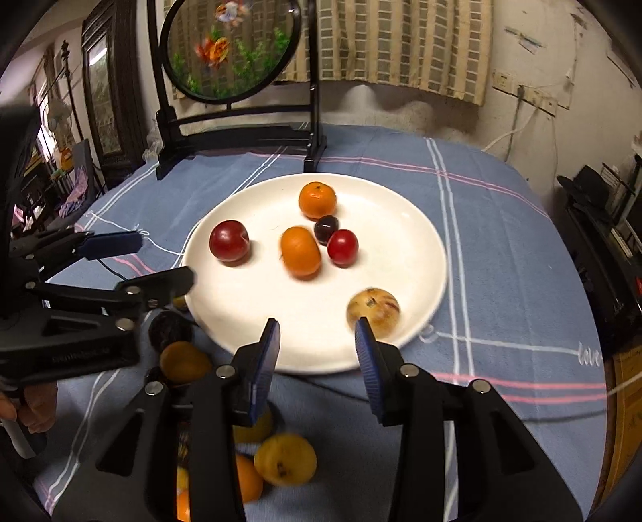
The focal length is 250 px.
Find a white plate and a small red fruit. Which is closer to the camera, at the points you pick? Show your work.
White plate: at (417, 225), depth ≈ 24.9 cm
Small red fruit: at (342, 248), depth ≈ 22.2 cm
Depths: 22.2 < 24.9
Closer: small red fruit
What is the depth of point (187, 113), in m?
1.055
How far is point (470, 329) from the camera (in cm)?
18.1
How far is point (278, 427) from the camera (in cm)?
14.4
